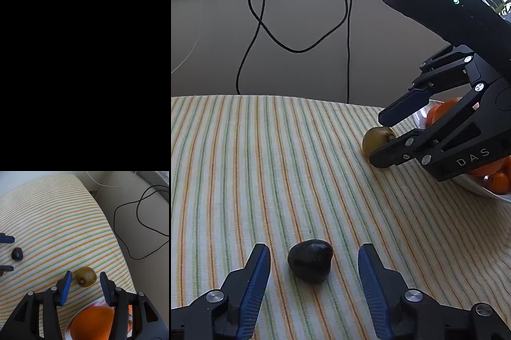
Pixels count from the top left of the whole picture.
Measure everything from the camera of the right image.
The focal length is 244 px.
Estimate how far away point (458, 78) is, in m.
0.144
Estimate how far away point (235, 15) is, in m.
0.310
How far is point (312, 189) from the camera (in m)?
0.177
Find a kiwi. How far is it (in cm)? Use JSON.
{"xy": [374, 138], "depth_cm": 20.1}
